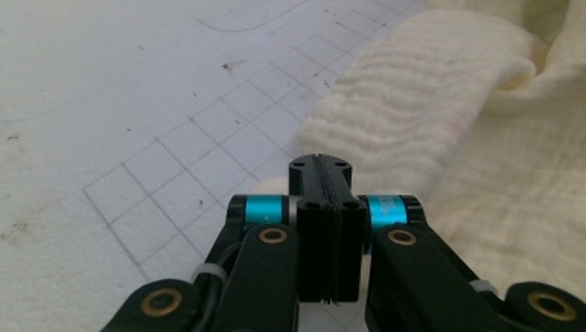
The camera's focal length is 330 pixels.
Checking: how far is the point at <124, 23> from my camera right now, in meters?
about 0.215 meters
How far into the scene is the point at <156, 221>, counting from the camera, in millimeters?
about 138 millimeters
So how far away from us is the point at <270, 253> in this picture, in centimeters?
about 6.6 centimeters
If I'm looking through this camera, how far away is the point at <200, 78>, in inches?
about 7.4 inches
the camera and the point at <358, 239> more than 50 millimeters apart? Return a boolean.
true
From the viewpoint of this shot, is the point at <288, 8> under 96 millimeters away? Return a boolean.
false
